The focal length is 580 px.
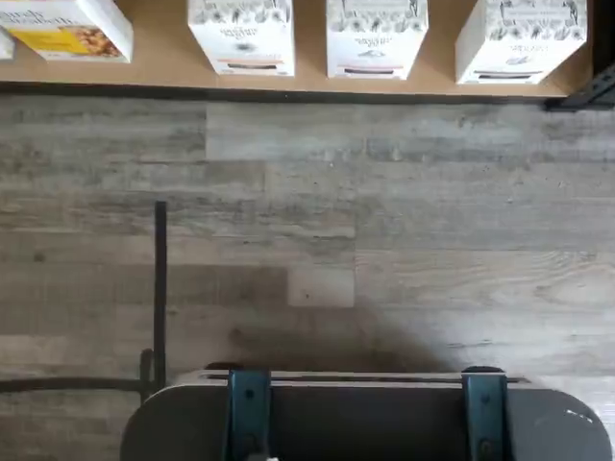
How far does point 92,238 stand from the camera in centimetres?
94.9

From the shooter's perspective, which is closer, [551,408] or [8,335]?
[551,408]

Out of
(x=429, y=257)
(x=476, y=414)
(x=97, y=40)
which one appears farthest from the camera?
(x=429, y=257)

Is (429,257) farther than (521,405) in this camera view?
Yes

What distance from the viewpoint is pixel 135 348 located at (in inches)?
37.01

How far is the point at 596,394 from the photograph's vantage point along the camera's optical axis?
0.921m

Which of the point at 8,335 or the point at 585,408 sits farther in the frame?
the point at 8,335

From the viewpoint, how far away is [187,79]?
881 mm

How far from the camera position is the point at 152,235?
0.946 m

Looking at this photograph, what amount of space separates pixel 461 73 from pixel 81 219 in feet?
2.091

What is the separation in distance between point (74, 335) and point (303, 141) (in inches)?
19.16

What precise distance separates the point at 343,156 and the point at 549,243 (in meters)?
0.357

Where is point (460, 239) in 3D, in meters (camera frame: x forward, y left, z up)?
(0.932, -0.233, 0.002)

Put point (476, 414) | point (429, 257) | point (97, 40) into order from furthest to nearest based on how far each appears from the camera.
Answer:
point (429, 257), point (97, 40), point (476, 414)

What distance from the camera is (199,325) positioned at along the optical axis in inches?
36.91

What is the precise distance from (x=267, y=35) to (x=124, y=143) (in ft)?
1.156

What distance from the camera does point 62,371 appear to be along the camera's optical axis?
94.3 cm

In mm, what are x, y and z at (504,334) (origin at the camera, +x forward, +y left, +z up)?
(923, -300, -148)

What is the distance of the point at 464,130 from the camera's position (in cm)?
94.2

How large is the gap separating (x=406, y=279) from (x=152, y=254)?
41.5 cm

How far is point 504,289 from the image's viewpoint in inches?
36.47

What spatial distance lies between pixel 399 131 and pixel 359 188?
0.114 m

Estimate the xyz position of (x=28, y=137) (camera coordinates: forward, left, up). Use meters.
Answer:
(0.958, 0.472, 0.169)
